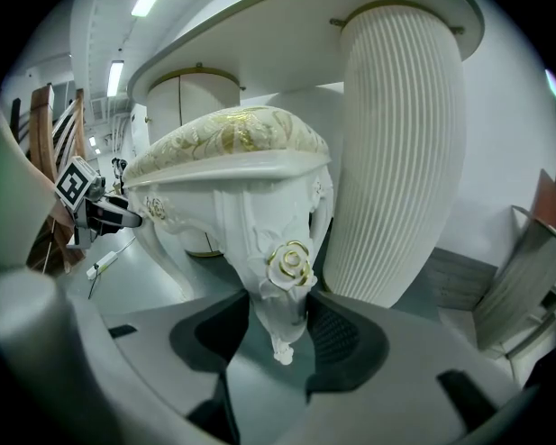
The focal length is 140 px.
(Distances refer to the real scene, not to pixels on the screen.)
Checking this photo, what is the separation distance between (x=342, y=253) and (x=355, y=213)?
110mm

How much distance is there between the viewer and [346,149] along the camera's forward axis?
0.26m

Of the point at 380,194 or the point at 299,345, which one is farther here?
the point at 299,345

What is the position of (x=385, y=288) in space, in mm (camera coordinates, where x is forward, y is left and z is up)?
(278, -280, -172)

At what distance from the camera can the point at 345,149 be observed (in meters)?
0.27

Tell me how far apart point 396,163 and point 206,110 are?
55.2 centimetres

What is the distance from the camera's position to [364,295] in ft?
1.00

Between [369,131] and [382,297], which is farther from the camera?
[382,297]

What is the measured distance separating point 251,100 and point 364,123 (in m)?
0.77

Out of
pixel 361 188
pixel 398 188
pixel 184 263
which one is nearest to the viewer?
pixel 398 188

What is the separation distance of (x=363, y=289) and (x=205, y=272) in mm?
547

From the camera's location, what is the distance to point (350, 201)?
0.900 ft

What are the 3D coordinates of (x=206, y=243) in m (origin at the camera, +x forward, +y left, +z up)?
(0.538, 0.305, -0.090)

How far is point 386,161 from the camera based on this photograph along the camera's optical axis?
18.7 cm

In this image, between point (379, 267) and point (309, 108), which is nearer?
point (379, 267)

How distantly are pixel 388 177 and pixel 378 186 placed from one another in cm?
2.5

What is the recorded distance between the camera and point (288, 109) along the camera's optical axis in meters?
0.59

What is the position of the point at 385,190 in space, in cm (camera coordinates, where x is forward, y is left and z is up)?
(20.5, -19.3, 5.8)

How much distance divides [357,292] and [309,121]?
2.458 feet

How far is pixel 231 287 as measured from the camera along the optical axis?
43.5 cm

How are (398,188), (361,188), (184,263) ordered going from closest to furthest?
1. (398,188)
2. (361,188)
3. (184,263)

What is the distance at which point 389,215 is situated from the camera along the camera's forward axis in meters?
0.21

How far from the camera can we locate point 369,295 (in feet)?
0.98
